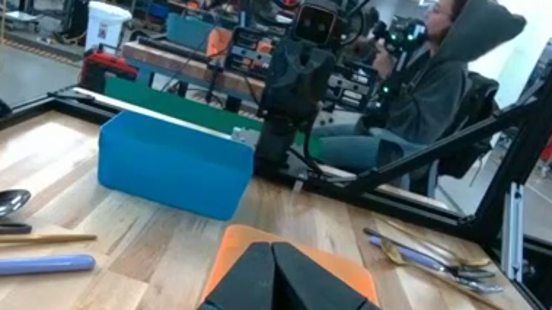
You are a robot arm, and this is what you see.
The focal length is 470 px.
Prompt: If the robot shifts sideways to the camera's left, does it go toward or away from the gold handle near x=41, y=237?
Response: toward

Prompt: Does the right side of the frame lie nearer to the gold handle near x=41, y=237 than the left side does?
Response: no

